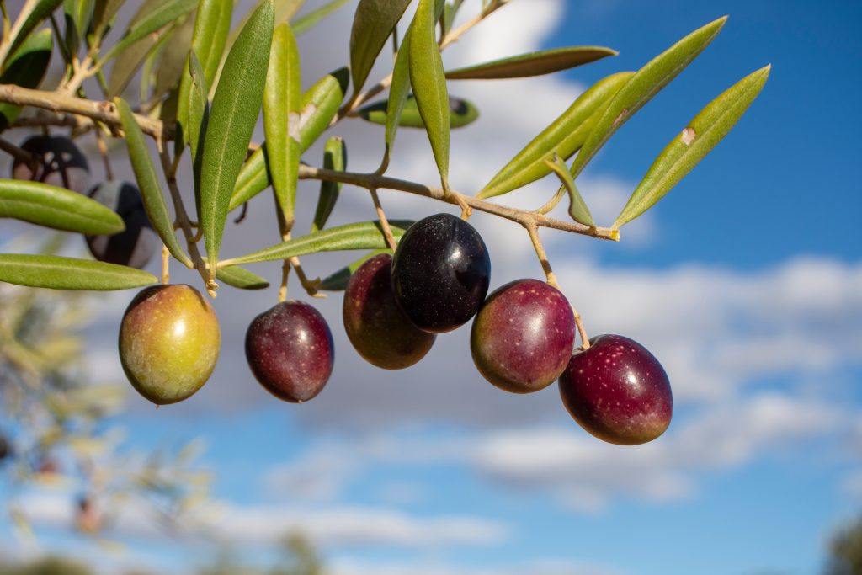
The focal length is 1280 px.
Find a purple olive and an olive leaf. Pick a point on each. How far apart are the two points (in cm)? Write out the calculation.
Purple olive: pixel (381, 319), depth ≈ 24.8 cm
Olive leaf: pixel (277, 115), depth ≈ 26.2 cm
Gap across the image ≈ 4.7 cm
Depth gap = 26.2 - 24.8 = 1.4 cm
Total distance = √(gap across the image² + depth gap²) = √(4.7² + 1.4²) = 4.9 cm
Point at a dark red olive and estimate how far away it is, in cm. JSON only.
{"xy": [440, 273], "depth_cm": 22.8}
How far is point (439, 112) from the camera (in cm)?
23.7
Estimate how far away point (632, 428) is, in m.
0.242
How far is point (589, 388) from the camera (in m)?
0.243
